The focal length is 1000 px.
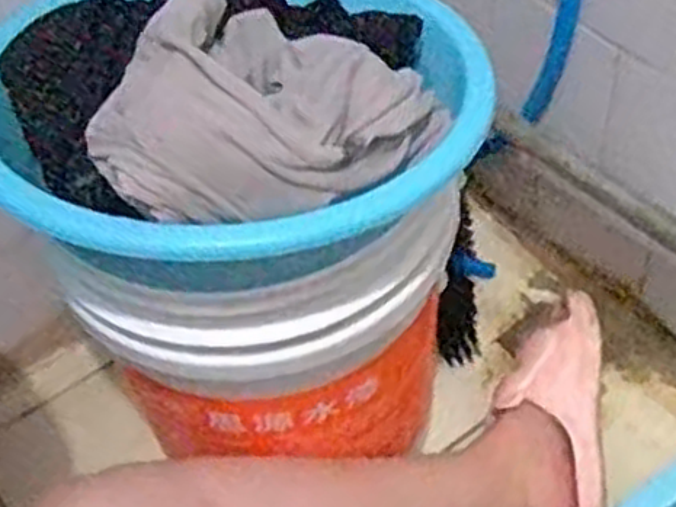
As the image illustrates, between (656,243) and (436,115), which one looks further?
(656,243)

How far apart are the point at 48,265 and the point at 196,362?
0.37 metres

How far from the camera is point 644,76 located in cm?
84.6

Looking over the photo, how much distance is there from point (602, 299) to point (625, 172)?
14.7cm

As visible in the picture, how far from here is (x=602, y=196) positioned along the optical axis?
943 mm

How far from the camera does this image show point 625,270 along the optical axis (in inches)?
38.00

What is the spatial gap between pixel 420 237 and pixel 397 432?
0.799ft

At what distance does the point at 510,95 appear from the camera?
0.94m

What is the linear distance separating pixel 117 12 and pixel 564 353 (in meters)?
0.47

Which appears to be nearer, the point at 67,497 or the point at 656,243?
the point at 67,497

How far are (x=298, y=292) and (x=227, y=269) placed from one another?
5.8 centimetres

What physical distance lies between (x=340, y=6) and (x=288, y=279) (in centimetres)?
24.1

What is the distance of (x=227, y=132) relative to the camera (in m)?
0.53

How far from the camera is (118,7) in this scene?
70.3 centimetres

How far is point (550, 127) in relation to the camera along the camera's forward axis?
37.07 inches

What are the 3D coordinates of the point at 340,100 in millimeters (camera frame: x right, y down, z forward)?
(2, -88, 585)

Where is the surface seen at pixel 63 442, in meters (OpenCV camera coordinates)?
(-0.280, 0.193, 1.020)

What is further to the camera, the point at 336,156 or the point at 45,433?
the point at 45,433

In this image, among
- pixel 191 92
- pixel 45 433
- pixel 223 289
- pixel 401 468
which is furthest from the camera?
pixel 45 433

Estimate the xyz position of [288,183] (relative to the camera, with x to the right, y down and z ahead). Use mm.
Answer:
(-27, -38, 553)

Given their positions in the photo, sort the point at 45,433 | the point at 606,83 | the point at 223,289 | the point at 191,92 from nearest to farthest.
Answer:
the point at 191,92 → the point at 223,289 → the point at 606,83 → the point at 45,433

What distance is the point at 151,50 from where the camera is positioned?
56.1cm

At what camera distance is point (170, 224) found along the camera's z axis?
54.5 cm
